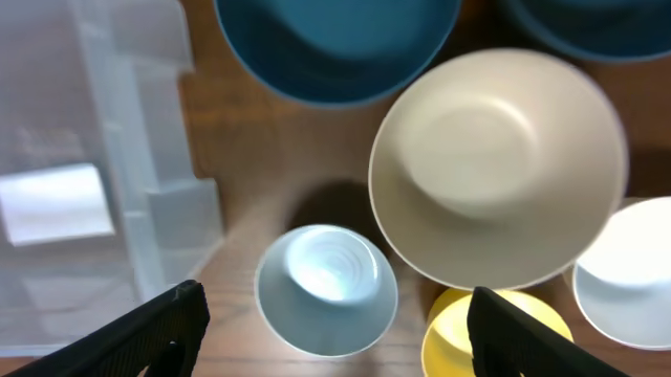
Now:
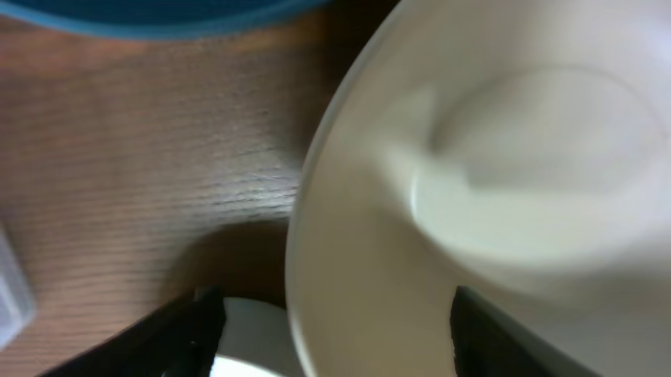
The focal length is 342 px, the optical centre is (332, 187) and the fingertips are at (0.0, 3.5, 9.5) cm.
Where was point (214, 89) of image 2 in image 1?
[336, 132]
